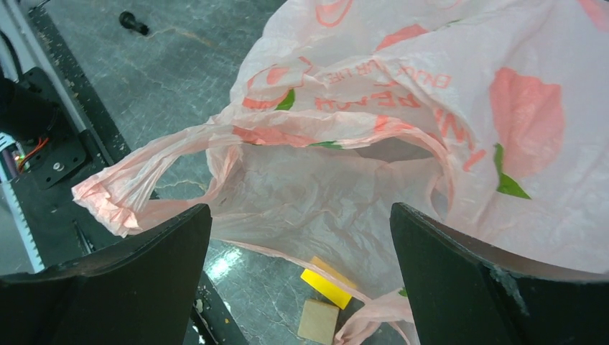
d(the surface at 157,291, the surface at 569,258):
8 inches
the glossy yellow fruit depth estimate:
not in view
the surface at 196,316 z distance from camera:
13 inches
pixel of the yellow cube:
327,285
tan cube (x, y):
318,321
